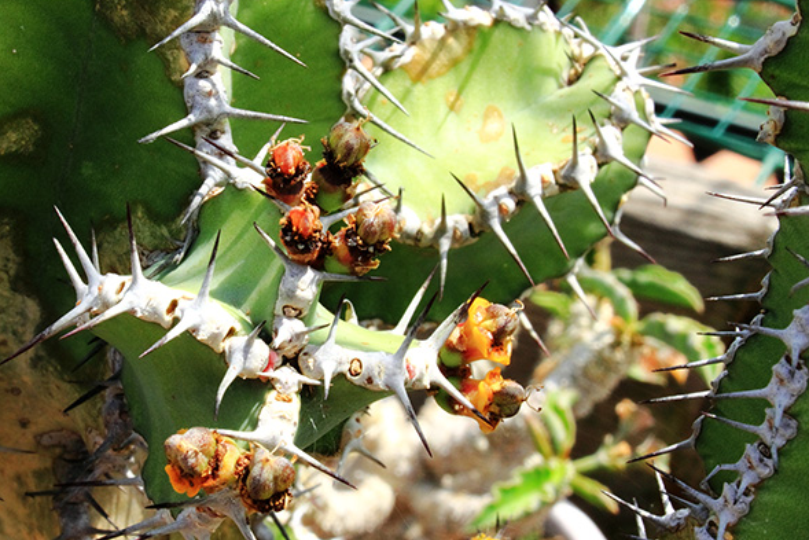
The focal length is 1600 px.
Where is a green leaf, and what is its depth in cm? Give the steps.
Pixel: (528, 492)
Endpoints: (473, 524), (572, 466)
Size in the image = √((572 − 473)² + (524 − 466)²) = 115 px
True size ≈ 4.2 cm
Distance from the camera = focal length × true size / size in the image = 1600 × 4.2 / 115 = 58.4 cm
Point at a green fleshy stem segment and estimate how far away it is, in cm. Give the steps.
Pixel: (496, 257)
Endpoints: (359, 312), (633, 183)
Size in the image = √((633 − 359)² + (312 − 183)²) = 303 px
True size ≈ 8.1 cm
Distance from the camera = focal length × true size / size in the image = 1600 × 8.1 / 303 = 42.8 cm
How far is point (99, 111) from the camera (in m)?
0.386
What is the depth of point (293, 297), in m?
0.334
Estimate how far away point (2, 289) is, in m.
0.410
